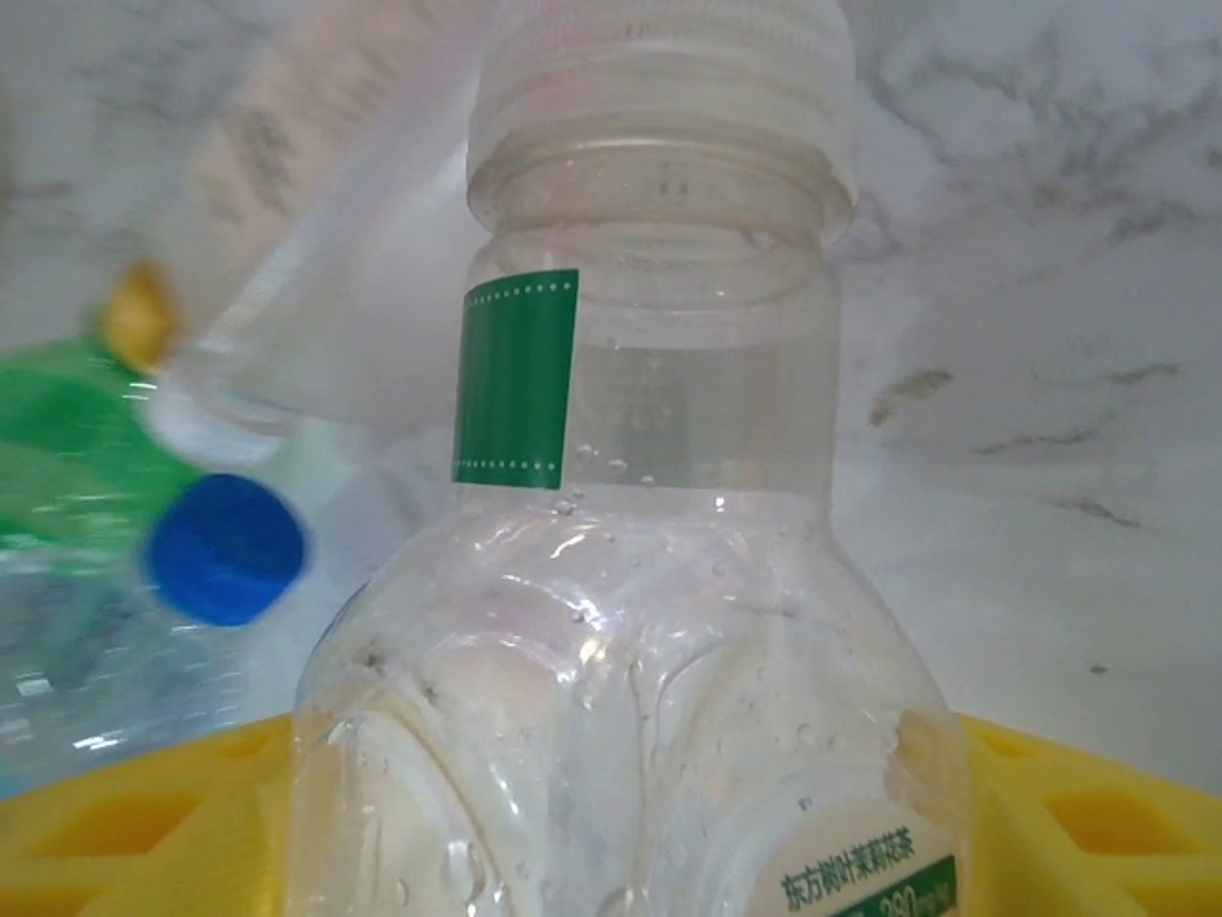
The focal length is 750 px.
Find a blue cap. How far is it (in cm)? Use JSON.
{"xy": [226, 549], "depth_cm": 15.9}
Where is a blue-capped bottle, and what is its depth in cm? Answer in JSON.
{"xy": [180, 600], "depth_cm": 15.9}
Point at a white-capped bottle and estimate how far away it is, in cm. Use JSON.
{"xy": [621, 696], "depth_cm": 6.6}
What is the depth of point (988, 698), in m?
0.12
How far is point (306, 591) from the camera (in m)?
0.20
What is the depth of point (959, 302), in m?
0.12
